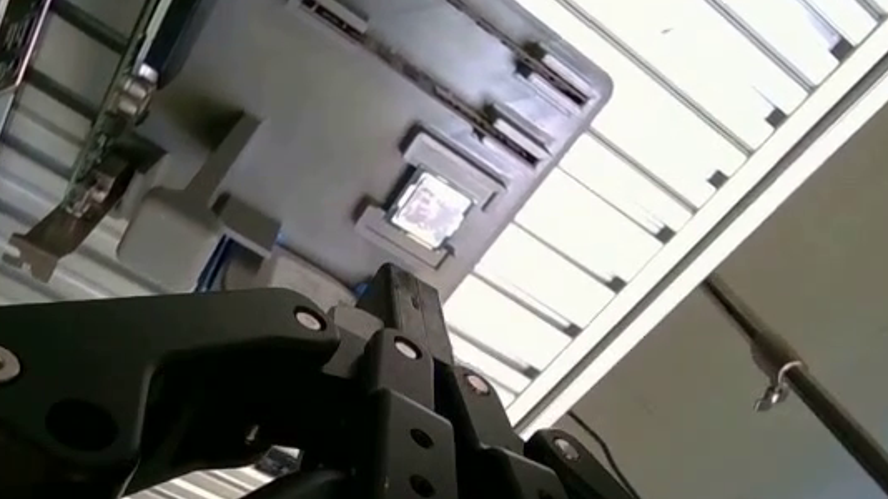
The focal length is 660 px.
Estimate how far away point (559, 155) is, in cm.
34.6
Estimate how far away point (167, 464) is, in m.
0.093
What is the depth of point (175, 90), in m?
0.331
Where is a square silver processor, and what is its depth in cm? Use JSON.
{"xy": [431, 210], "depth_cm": 35.1}
